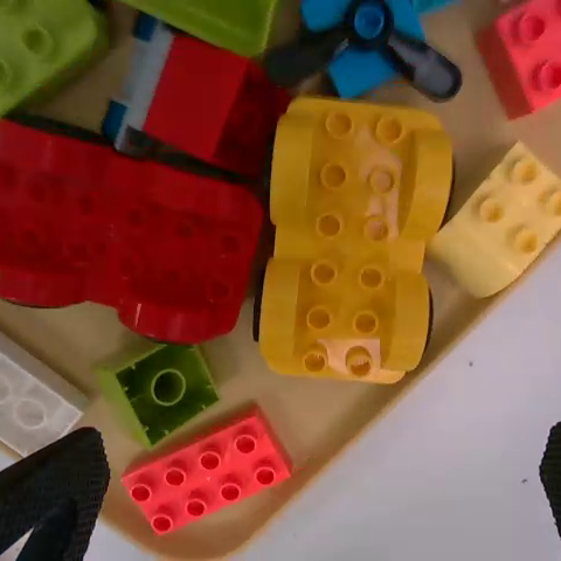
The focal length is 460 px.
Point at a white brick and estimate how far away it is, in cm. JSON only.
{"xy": [5, 379], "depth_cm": 17.3}
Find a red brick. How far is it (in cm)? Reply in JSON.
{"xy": [207, 471], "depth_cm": 18.3}
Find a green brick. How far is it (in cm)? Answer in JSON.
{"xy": [159, 392], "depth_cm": 17.1}
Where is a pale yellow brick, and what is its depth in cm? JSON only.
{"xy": [512, 223], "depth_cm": 15.3}
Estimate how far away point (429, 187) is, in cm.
14.0
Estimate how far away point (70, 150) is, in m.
0.142
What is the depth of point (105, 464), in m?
0.096
